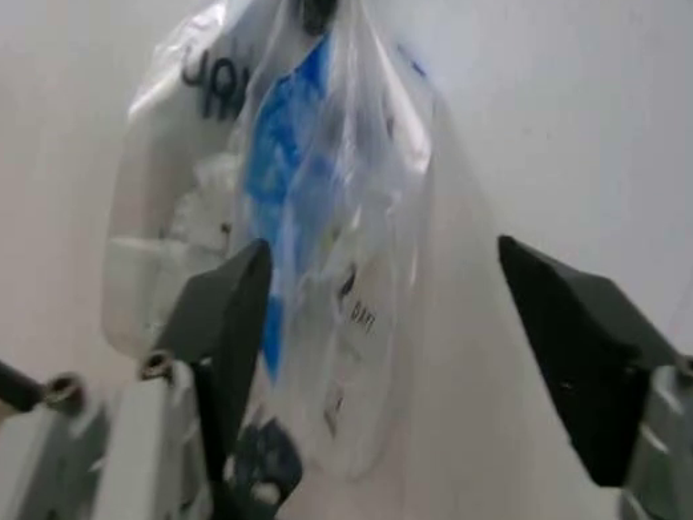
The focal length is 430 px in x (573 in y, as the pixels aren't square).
Prompt: How far apart, point to point, are the bag at pixel (305,246) and pixel (43,233)? Report lengths in centimetres.
Response: 46.2

Prompt: What distance is there between pixel (266,145) and pixel (379,400)? Report lengths in centimetres.
Response: 19.9

Prompt: Okay, the bag at pixel (305,246) versus pixel (19,92): which one's closer to the camera?
Response: bag at pixel (305,246)

Prompt: depth of pixel (84,60)
Report lengths in centimetres.
Response: 54.0

